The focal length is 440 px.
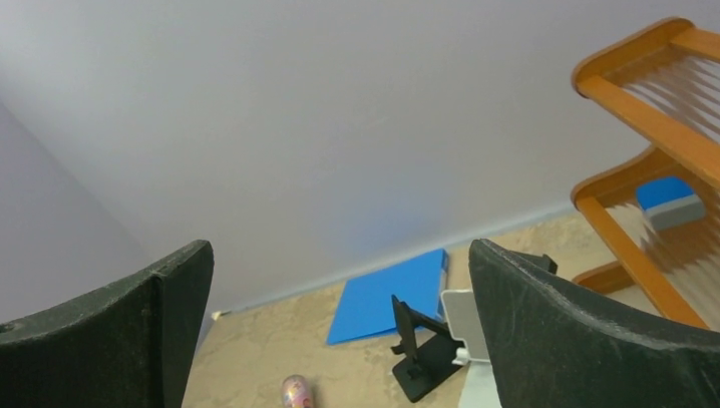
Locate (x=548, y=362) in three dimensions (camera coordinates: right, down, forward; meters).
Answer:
(0.040, 0.034, 0.095)

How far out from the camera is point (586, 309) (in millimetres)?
88

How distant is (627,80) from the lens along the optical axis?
1.401 feet

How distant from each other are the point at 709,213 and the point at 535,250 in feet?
0.936

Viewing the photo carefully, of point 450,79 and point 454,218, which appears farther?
point 454,218

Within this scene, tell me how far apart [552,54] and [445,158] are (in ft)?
0.723

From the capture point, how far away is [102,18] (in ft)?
2.284

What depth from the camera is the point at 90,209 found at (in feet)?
3.031

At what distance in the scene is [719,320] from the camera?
1.548 ft

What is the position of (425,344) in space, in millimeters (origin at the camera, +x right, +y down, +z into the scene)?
(96, 207, 645)

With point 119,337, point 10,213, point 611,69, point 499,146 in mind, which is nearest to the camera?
point 119,337

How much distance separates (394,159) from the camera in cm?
75.6

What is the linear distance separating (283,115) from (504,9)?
37.7cm

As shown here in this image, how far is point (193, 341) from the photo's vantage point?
0.424 feet

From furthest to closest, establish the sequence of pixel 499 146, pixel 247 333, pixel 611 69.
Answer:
pixel 247 333 > pixel 499 146 > pixel 611 69

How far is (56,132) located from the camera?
0.850 metres

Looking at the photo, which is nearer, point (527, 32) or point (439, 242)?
point (527, 32)

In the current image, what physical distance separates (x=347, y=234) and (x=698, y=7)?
630mm

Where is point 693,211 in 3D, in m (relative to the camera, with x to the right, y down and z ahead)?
(0.304, 0.006, 0.404)

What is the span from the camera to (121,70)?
2.446ft

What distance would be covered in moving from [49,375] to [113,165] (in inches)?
36.82

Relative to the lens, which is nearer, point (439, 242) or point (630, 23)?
point (630, 23)

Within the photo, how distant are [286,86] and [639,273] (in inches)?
21.69
